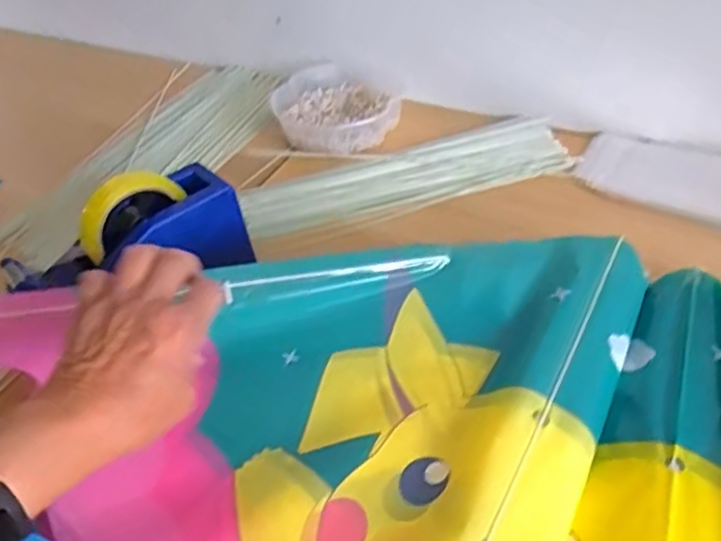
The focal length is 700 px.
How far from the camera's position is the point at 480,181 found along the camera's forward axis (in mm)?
755

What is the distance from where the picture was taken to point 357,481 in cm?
45.8

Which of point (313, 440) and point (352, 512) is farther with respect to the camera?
point (313, 440)

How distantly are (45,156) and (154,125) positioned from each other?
54.5 cm

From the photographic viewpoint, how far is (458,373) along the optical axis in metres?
0.518

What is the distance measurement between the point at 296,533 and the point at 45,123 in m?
1.113

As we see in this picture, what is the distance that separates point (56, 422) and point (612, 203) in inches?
22.59

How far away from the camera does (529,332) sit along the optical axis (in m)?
0.535

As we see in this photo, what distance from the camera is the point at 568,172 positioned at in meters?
0.758

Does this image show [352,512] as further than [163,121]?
No

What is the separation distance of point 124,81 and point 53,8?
1.126 feet

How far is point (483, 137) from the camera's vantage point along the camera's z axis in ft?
2.649

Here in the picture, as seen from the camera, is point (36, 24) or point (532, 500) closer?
point (532, 500)

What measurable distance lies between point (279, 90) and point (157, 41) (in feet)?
3.129

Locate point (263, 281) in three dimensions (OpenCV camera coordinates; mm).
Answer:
(-76, 8, 543)

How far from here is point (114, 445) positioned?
0.355 meters

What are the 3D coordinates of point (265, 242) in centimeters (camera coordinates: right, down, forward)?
(-9.5, -2.8, 69.7)

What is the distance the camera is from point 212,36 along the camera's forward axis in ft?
5.690

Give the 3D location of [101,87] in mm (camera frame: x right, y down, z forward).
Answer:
(-486, -344, 1303)

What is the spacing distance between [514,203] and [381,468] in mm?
369

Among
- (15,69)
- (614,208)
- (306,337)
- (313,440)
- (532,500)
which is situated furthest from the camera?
(15,69)

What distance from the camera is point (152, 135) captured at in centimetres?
88.3

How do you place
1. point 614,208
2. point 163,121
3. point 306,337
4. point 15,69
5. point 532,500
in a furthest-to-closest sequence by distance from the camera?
point 15,69
point 163,121
point 614,208
point 306,337
point 532,500
